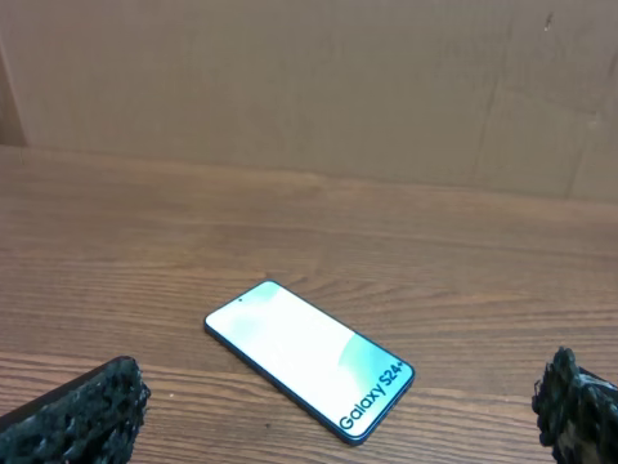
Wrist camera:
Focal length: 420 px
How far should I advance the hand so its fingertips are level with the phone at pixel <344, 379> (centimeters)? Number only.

14.5

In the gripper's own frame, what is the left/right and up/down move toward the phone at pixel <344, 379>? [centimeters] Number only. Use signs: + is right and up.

(-0.4, -14.7)

